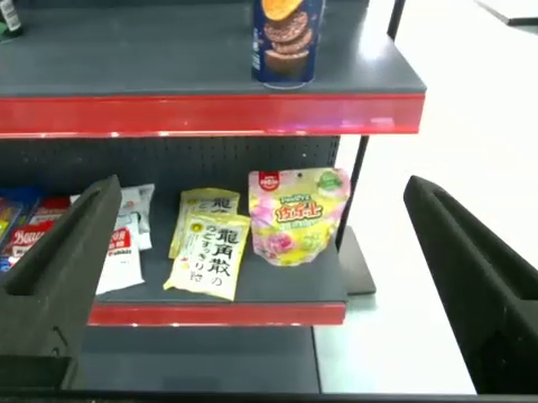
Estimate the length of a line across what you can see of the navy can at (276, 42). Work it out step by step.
Real size ≈ 5.9 cm
Edges: (253, 42), (318, 44)
Size in the image = √((318 - 253)² + (44 - 42)²) = 65 px
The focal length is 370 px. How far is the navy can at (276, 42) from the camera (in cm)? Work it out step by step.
Depth = focal length · real size / size in the image = 370 · 5.9 / 65 = 33.6 cm
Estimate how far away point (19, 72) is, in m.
0.400
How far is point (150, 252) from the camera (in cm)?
74.5
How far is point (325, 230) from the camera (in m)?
0.688
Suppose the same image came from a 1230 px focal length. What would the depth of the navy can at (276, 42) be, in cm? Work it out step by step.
Depth = focal length · real size / size in the image = 1230 · 5.9 / 65 = 111.6 cm
